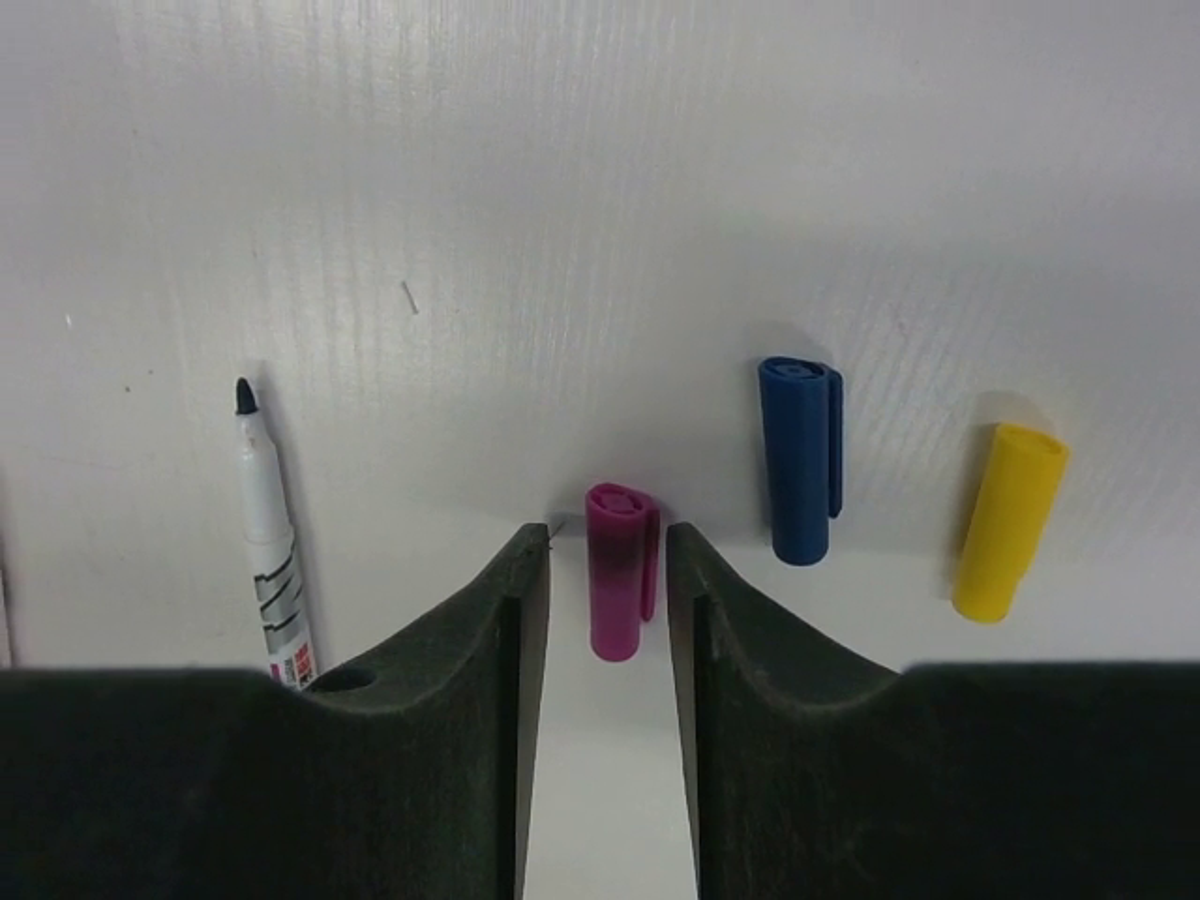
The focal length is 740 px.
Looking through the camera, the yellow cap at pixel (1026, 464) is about 12.8 cm away.
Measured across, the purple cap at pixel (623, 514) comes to 1.4 cm.
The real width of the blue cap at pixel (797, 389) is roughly 1.4 cm.
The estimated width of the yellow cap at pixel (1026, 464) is 1.2 cm.
